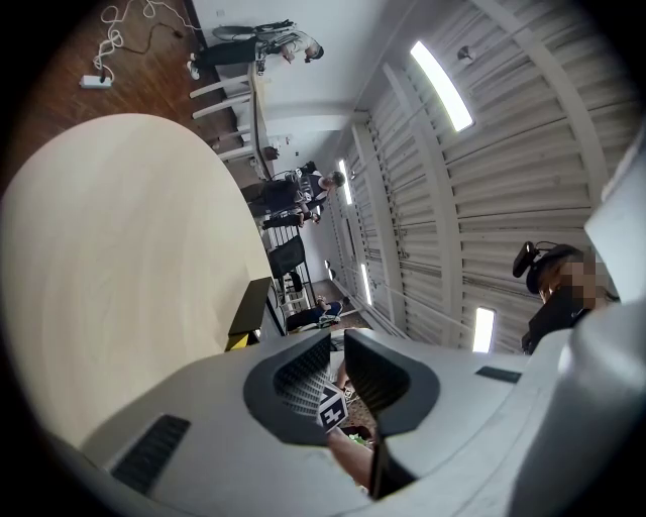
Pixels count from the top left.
Operator: How far does point x=355, y=151 lie from the point of view of this shot (meters)?
Robot: 3.44
Operator: So how far away from us is point x=418, y=318 in this picture (meters)?
Robot: 2.88
Operator: For this image, determine the depth of point x=459, y=201. Answer in meters.
Robot: 1.57
